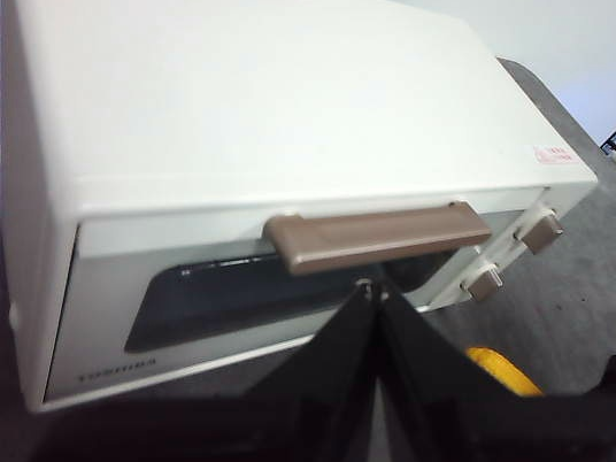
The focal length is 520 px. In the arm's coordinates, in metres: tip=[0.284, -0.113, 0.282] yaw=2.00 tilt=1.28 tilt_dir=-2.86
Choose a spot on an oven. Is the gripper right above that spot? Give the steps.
Oven: at (289, 110)
Spot straight below the gripper: (285, 438)
Error right in the picture ≈ -0.025 m
Error up in the picture ≈ 0.162 m
Picture right, in the arm's axes = (cos(yaw), sin(yaw)) = (cos(2.00), sin(2.00)) = (-0.416, 0.909)
Picture up, in the arm's axes = (-sin(yaw), cos(yaw)) = (-0.909, -0.416)
Move = error right * picture right + error up * picture up = -0.025 * (-0.416, 0.909) + 0.162 * (-0.909, -0.416) = (-0.137, -0.090) m
New position = tip + move = (0.284, -0.113) + (-0.137, -0.090) = (0.147, -0.203) m
Length of the move = sqrt((-0.137)^2 + (-0.090)^2) = 0.164 m
Lined up (within 0.02 m)? 0.164 >= 0.02, so no
